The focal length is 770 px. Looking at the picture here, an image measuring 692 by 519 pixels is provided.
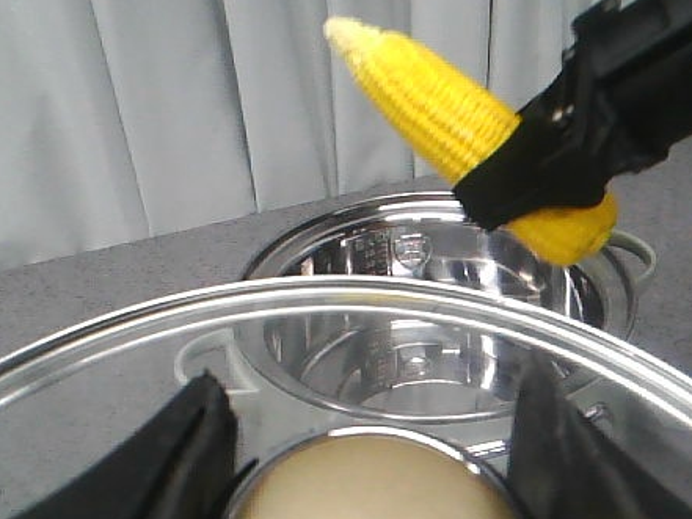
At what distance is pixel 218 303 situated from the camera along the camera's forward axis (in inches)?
8.17

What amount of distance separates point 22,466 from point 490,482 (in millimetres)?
532

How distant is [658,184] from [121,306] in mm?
575

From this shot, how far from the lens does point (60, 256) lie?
0.802 meters

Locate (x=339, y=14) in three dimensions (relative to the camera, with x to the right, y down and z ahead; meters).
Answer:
(-0.006, -0.241, 0.765)

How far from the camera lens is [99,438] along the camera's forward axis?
1.875ft

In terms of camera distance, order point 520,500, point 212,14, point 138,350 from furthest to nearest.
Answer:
point 212,14 > point 138,350 > point 520,500

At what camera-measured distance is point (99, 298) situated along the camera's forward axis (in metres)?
0.726

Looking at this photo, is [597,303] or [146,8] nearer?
[597,303]

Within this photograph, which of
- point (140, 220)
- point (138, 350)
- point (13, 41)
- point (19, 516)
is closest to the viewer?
point (19, 516)

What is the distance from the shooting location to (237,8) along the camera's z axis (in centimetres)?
72.4

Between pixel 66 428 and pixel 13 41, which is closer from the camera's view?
pixel 66 428

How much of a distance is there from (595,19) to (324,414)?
22.2 cm

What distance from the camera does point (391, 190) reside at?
0.873 m

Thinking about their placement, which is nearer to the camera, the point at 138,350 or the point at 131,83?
the point at 138,350

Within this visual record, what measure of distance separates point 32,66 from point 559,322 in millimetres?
635

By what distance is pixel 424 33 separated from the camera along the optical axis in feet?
2.667

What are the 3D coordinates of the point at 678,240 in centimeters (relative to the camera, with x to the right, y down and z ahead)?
(32.1, -1.8, 72.8)

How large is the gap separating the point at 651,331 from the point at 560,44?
0.414m

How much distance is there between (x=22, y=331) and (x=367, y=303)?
21.87 inches

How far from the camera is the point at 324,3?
0.772m

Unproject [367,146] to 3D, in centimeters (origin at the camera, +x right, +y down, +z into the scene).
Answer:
(2.5, -12.6, 85.9)

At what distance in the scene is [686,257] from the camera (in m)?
0.700
